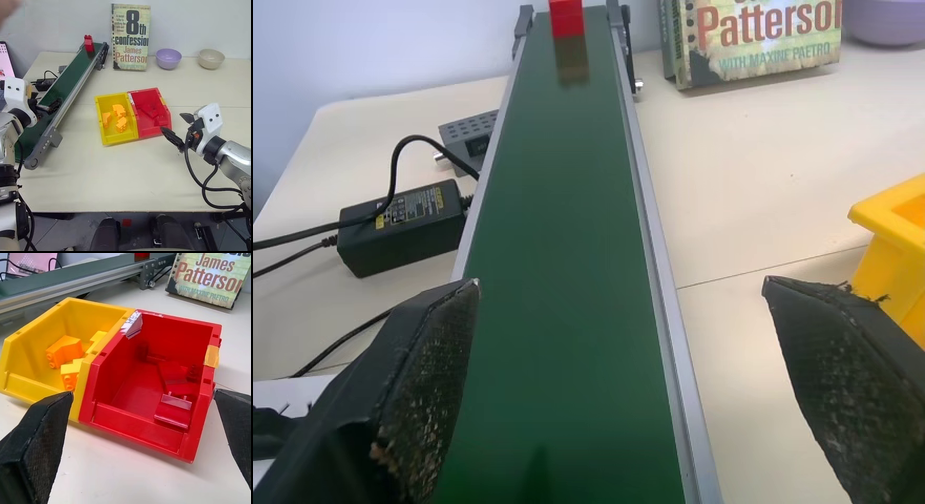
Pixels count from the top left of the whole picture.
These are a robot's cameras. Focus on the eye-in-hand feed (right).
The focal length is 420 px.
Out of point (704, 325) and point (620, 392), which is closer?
point (620, 392)

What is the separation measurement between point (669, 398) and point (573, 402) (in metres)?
0.03

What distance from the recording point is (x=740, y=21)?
0.41m

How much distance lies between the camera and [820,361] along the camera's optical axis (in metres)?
0.08

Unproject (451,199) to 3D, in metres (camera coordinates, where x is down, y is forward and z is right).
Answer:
(-0.041, 0.316, -0.104)

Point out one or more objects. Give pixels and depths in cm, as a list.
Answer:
- conveyor [567,315]: 16.3 cm

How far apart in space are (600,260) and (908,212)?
14.3 centimetres

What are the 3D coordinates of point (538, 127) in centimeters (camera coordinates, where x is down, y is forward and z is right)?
(-8.5, 27.8, -3.3)

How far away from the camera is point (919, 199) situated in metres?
0.19

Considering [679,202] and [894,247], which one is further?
[679,202]

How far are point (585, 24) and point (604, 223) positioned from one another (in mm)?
321

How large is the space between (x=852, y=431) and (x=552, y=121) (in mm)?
254

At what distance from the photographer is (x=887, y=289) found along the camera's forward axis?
18.6 cm

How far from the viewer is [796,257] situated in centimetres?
27.0

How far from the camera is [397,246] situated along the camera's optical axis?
0.987 ft

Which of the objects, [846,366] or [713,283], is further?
[713,283]

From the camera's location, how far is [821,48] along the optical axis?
43.3 centimetres

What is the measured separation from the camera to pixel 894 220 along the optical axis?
0.569 feet
